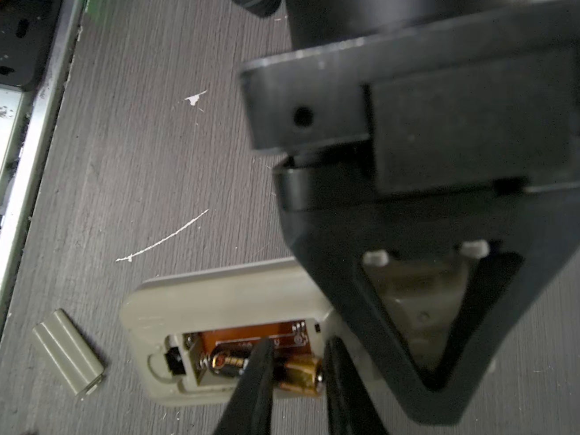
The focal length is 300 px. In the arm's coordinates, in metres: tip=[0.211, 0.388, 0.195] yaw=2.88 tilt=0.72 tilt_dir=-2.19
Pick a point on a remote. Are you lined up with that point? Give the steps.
Remote: at (219, 296)
Going straight down, the gripper lands at: (291, 344)
Error right in the image ~ -0.025 m
Error up in the image ~ 0.015 m
Image right, in the arm's axes = (cos(yaw), sin(yaw)) = (cos(2.88), sin(2.88)) = (-0.966, 0.259)
Image up, in the arm's axes = (-sin(yaw), cos(yaw)) = (-0.259, -0.966)
Move = error right * image right + error up * image up = -0.025 * (-0.966, 0.259) + 0.015 * (-0.259, -0.966) = (0.020, -0.021) m
Target = tip + move = (0.211, 0.388) + (0.020, -0.021) = (0.231, 0.367) m
Length of the move = sqrt(0.020**2 + (-0.021)**2) = 0.029 m
Lined up (within 0.02 m)? 0.029 >= 0.02, so no
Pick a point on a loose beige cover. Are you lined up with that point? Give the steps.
Loose beige cover: at (67, 348)
Going straight down, the gripper lands at: (291, 344)
Error right in the image ~ -0.123 m
Error up in the image ~ -0.037 m
Image right, in the arm's axes = (cos(yaw), sin(yaw)) = (cos(2.88), sin(2.88)) = (-0.966, 0.259)
Image up, in the arm's axes = (-sin(yaw), cos(yaw)) = (-0.259, -0.966)
Move = error right * image right + error up * image up = -0.123 * (-0.966, 0.259) + (-0.037) * (-0.259, -0.966) = (0.128, 0.004) m
Target = tip + move = (0.211, 0.388) + (0.128, 0.004) = (0.339, 0.392) m
Length of the move = sqrt(0.128**2 + 0.004**2) = 0.128 m
Lined up (within 0.02 m)? 0.128 >= 0.02, so no
